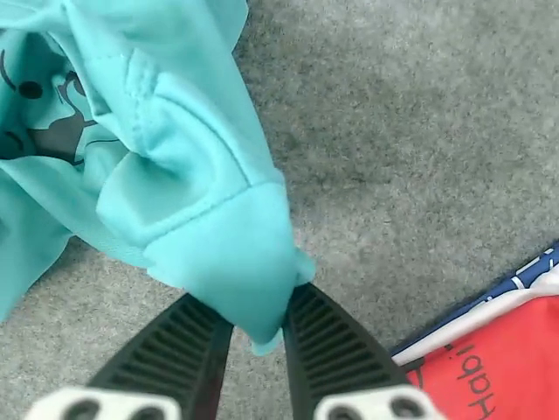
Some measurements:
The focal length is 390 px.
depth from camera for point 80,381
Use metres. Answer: about 0.253 metres
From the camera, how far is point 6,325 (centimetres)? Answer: about 24.0 centimetres
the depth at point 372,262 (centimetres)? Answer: about 25.7 centimetres
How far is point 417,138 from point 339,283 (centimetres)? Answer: about 10.3 centimetres
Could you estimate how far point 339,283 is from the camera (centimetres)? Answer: about 25.7 centimetres
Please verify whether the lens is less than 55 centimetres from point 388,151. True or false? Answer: true
